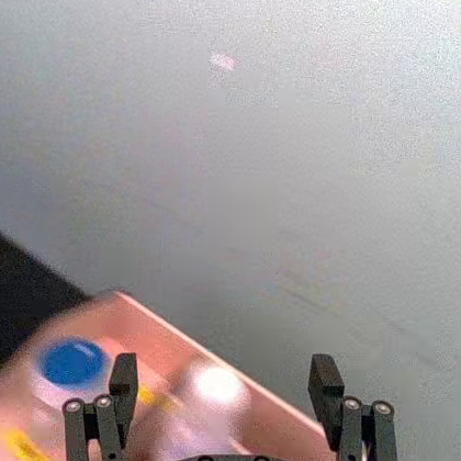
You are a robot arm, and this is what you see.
The width across the blue lid at column 74, row 361 works out to 4.6 centimeters.
